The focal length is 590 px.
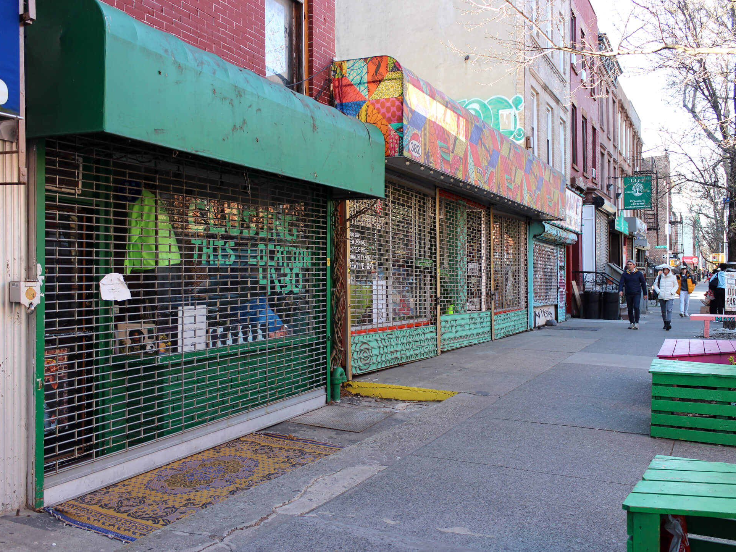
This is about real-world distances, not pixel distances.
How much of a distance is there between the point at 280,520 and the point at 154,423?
1552 millimetres

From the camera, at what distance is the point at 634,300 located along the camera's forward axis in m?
15.5

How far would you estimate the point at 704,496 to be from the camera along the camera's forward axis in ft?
7.90

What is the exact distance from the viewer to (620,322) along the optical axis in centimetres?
1791

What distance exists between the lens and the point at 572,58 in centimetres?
2051

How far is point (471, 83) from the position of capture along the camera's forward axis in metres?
15.1

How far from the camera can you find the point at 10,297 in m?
3.60

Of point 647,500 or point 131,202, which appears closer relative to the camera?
point 647,500

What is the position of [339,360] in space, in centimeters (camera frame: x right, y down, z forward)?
(-34, 100, 699)

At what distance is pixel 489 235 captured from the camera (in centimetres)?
1251

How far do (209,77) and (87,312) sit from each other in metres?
1.95

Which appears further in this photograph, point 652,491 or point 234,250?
point 234,250

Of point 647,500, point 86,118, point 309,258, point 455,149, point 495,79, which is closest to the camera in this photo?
point 647,500

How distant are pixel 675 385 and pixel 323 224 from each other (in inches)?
155

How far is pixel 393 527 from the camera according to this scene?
350cm

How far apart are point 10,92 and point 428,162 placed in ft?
17.9

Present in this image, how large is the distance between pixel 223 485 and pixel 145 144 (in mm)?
2585

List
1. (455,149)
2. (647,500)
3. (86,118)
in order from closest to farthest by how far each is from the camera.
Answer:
(647,500)
(86,118)
(455,149)

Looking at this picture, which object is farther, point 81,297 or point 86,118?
point 81,297

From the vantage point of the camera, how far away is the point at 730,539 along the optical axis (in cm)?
267

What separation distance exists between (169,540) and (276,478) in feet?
3.72

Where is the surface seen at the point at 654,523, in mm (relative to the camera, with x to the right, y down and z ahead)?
(1141, 986, 2327)

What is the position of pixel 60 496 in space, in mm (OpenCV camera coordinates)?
(-1985, 1426, 3838)
